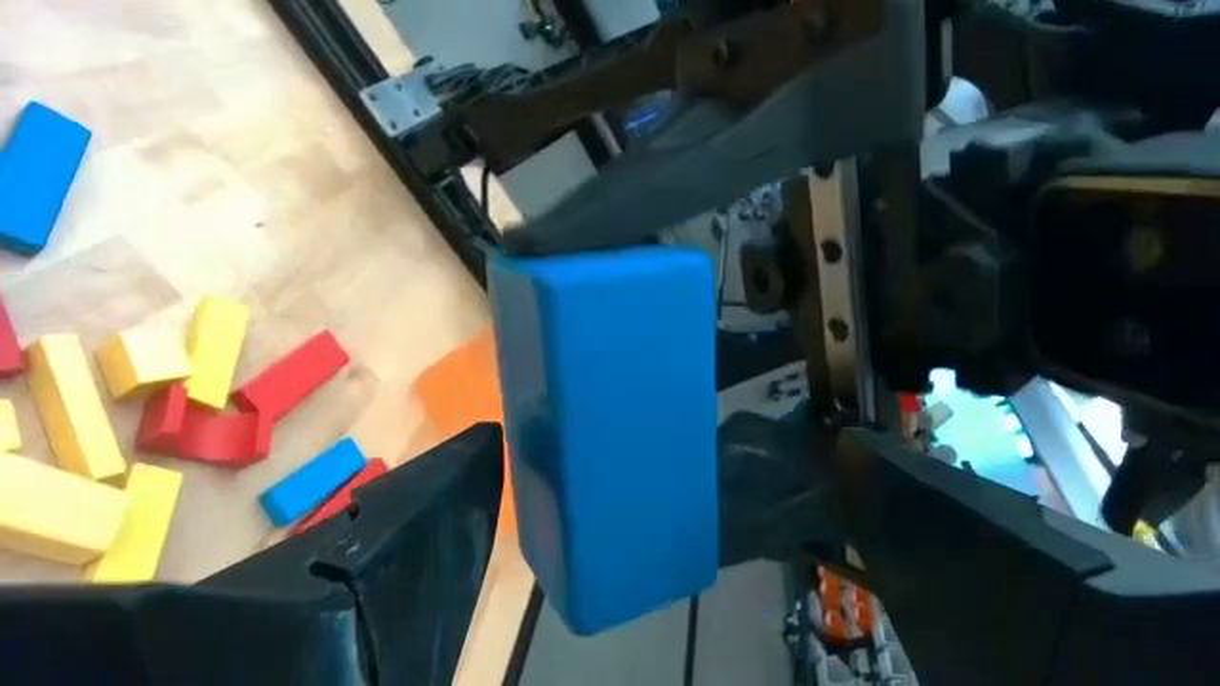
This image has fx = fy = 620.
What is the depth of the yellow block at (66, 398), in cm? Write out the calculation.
Actual span ~ 7.6 cm
Edge pixels: (44, 336), (97, 479)
Span in the image = sqrt((97 - 44)**2 + (479 - 336)**2) = 153 px
Distance from the camera = focal length * actual span / span in the image = 620 * 7.6 / 153 = 30.8 cm
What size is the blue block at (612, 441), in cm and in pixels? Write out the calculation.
Actual span ~ 6.1 cm
Edge pixels: (599, 254), (625, 619)
Span in the image = sqrt((625 - 599)**2 + (619 - 254)**2) = 366 px
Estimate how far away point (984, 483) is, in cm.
7.9
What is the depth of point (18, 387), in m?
0.306
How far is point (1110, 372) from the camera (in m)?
0.123
